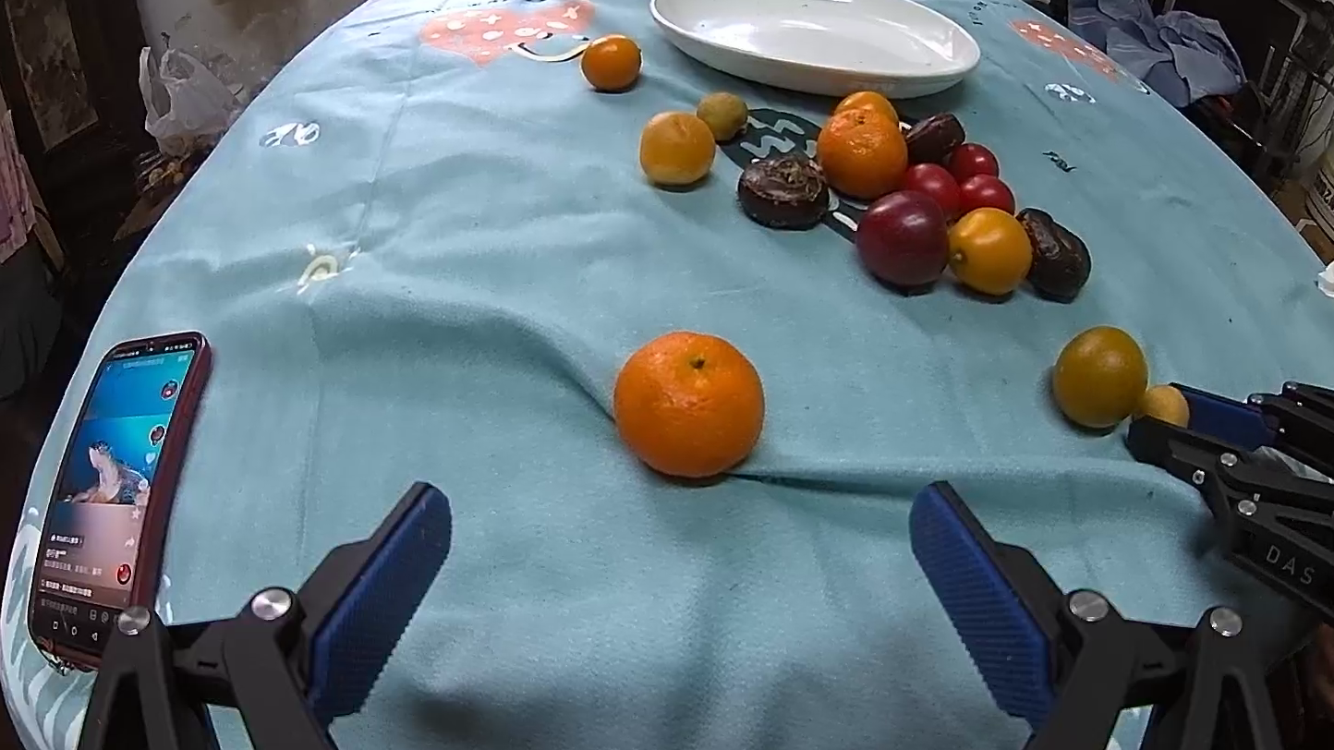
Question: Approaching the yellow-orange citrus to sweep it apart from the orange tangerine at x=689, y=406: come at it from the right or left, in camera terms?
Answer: left

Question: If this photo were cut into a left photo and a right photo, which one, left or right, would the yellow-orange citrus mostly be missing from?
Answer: left

